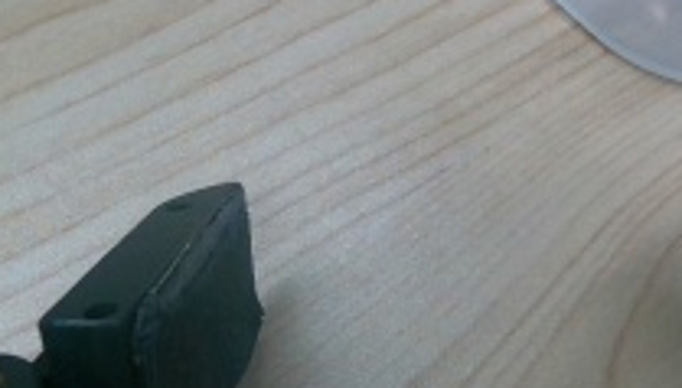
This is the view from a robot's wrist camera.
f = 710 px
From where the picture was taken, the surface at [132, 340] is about 3 in away.
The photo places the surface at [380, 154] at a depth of 5 in.
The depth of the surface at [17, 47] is 5 in.
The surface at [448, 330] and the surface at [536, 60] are 2 in apart.
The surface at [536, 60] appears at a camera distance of 5 in.
